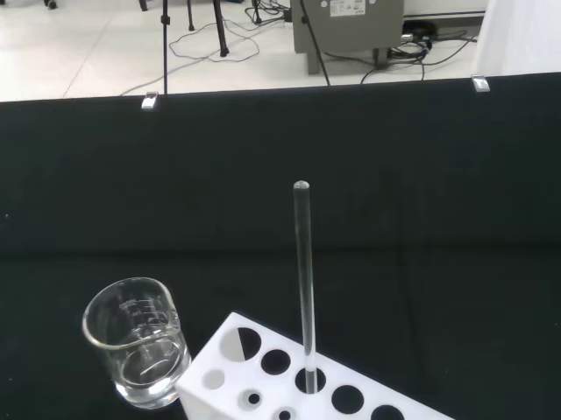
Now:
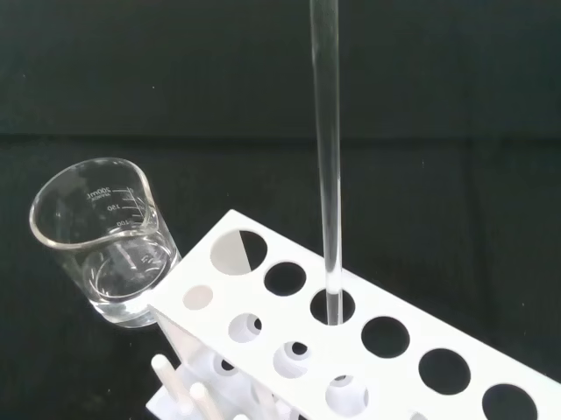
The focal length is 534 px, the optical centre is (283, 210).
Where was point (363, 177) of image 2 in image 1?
[325, 277]
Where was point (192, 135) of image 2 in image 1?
[187, 247]
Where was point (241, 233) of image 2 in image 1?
[239, 329]
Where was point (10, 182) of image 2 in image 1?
[38, 293]
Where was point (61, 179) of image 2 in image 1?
[102, 295]
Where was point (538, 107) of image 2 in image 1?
[453, 217]
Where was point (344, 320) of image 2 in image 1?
[318, 390]
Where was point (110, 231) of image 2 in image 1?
[134, 331]
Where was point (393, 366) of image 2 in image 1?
[353, 419]
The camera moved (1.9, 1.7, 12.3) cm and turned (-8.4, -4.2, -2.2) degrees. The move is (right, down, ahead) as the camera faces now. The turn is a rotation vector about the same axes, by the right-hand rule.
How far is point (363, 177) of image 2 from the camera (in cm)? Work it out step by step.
Same point in image 1: (325, 277)
Lens distortion: small
With the camera's turn undone = (325, 277) rotated by (8.4, 4.2, 2.2) degrees = (363, 201)
Disparity in y = 201 - 177 = 24 px
Pixels from centre = 201 - 210 = -9 px
Depth = (focal length × move down - pixels from centre × move ahead) / disparity = (534 × 1.7 - (-9) × 12.3) / 24 = (907.8 - (-110.7)) / 24 = 1018.5 / 24 = 42.4 cm
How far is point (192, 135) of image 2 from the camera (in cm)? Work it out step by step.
Same point in image 1: (187, 247)
Lens distortion: small
With the camera's turn undone = (187, 247) rotated by (8.4, 4.2, 2.2) degrees = (227, 166)
Disparity in x = 227 - 192 = 35 px
Pixels from centre = 227 - 283 = -56 px
Depth = (focal length × move right - pixels from centre × move ahead) / disparity = (534 × 1.9 - (-56) × 12.3) / 35 = (1014.6 - (-688.8)) / 35 = 1703.4 / 35 = 48.7 cm
